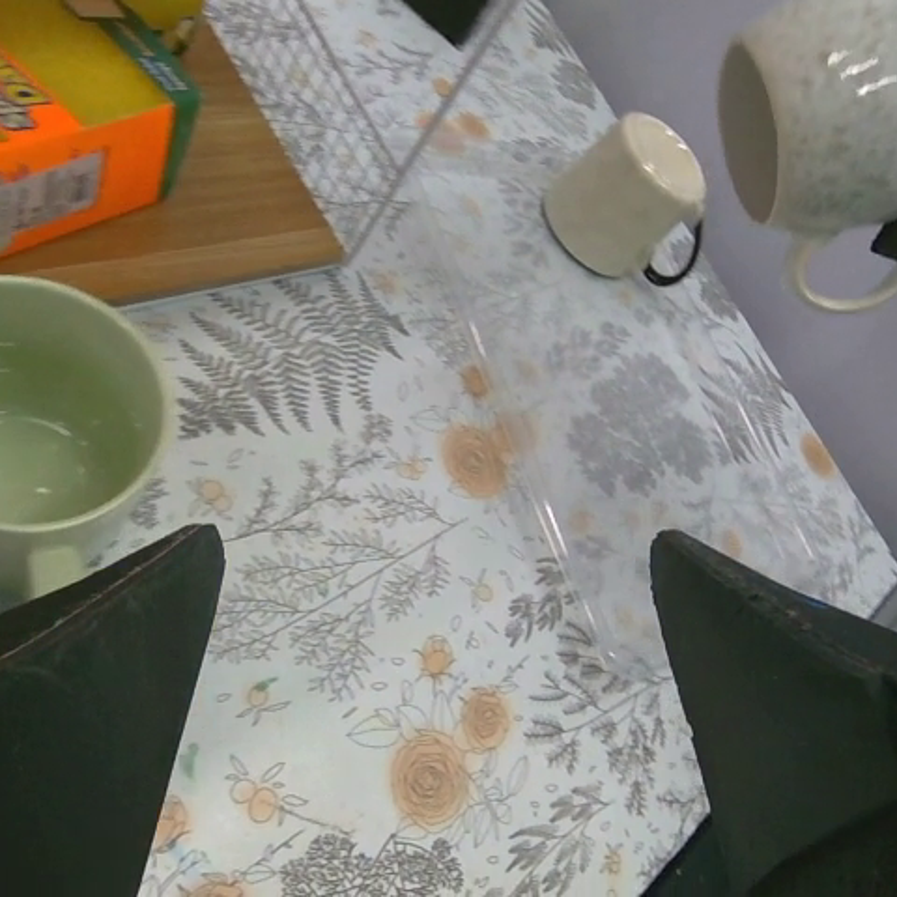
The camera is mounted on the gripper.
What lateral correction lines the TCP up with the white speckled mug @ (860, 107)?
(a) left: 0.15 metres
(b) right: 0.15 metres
b
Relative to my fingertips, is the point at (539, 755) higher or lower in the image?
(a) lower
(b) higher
a
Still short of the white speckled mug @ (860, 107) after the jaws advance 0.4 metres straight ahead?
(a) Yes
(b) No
b
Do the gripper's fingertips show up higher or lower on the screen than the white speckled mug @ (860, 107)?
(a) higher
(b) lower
b
